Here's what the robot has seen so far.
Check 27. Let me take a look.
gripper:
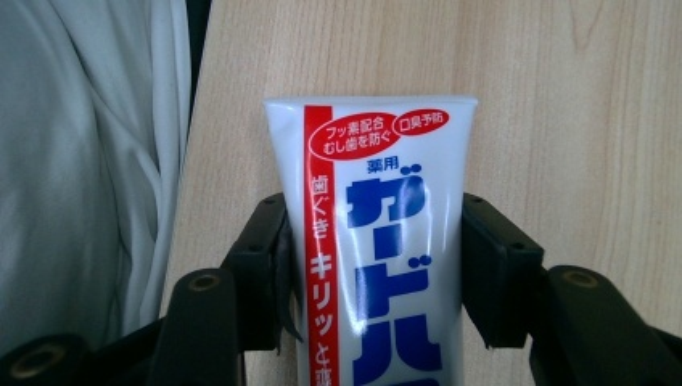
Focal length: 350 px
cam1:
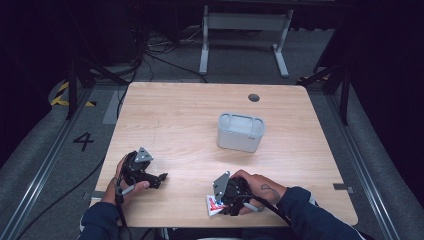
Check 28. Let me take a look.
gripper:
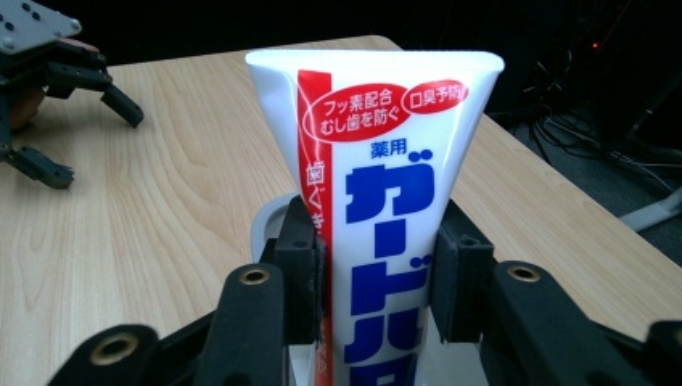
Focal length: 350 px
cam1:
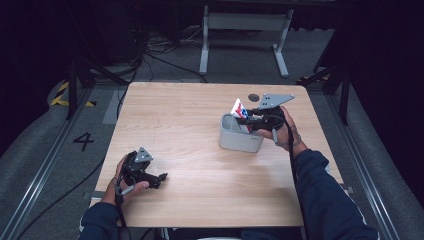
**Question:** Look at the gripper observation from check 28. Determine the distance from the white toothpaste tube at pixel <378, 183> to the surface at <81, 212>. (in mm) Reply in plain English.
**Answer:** I get 300 millimeters.

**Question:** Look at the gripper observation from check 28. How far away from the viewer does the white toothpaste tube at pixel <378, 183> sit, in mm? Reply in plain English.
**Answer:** About 76 millimeters.

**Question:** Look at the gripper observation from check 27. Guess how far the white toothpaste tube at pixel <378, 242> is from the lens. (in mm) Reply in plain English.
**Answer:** Around 78 millimeters.

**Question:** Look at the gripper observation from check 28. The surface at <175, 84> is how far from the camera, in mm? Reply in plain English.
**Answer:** The surface at <175, 84> sits about 423 millimeters away.

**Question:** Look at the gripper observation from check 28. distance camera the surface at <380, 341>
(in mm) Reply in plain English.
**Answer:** Somewhere near 88 millimeters.

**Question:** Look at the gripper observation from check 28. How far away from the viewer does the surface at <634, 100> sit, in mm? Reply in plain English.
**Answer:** I'd estimate 1532 millimeters.

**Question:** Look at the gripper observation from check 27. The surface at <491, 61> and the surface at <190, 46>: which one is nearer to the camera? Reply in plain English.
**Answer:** The nearer one is the surface at <491, 61>.

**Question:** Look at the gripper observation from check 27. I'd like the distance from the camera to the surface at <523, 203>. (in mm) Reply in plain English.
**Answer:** 114 millimeters from the camera.

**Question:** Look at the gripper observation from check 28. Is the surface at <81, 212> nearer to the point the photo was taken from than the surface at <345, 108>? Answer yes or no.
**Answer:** No

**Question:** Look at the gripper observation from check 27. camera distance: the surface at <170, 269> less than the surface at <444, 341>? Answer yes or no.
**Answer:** No

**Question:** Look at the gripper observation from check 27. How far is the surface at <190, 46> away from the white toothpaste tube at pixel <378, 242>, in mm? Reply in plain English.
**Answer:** Close to 143 millimeters.

